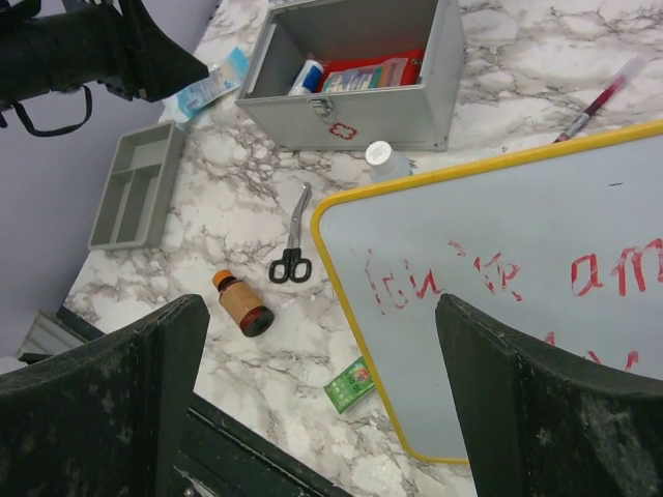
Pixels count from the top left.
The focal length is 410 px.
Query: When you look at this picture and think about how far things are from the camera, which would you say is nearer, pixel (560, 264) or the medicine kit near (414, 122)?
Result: pixel (560, 264)
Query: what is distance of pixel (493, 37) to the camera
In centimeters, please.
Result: approximately 53.1 cm
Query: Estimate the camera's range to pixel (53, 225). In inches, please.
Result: approximately 28.5 in
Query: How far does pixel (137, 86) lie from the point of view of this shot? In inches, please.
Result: approximately 15.3 in
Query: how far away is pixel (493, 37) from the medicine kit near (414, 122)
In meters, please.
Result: approximately 0.191 m
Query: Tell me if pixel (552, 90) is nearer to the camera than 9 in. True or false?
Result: false
